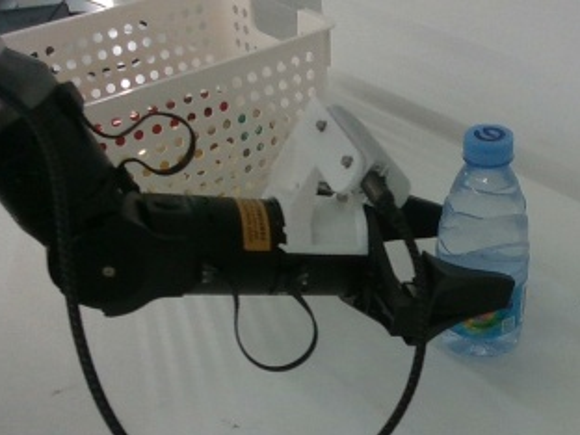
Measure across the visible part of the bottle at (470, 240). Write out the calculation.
Actual size ≈ 6.0 cm
Endpoints: (437, 240), (527, 240)
Size in pixels = 527 - 437 = 90 px
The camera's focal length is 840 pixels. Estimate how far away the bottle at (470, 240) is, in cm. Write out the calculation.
Depth = focal length · actual size / size in pixels = 840 · 6.0 / 90 = 56.0 cm
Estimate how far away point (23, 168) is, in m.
0.387
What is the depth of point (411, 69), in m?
0.936
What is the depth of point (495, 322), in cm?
58.1
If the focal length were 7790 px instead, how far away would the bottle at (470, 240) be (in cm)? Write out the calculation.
Depth = focal length · actual size / size in pixels = 7790 · 6.0 / 90 = 519.3 cm
